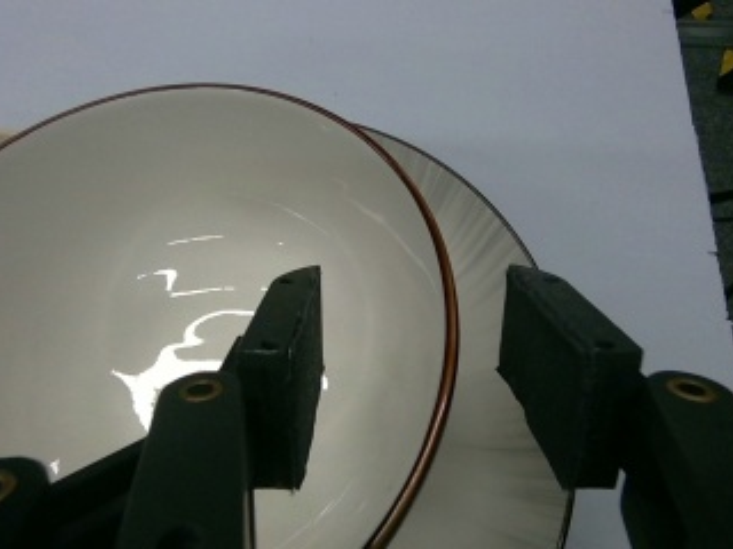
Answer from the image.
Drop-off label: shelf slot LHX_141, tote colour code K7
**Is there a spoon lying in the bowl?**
No, there's no spoon in the bowl.

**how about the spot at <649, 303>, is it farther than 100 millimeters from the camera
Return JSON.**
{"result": true}

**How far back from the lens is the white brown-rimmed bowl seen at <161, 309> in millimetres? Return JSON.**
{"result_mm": 155}

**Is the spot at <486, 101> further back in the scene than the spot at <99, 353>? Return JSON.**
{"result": true}

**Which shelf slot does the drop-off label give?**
Slot LHX_141

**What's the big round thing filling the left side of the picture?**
It's a white bowl with a brown rim.

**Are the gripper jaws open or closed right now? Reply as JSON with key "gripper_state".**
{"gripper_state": "open"}

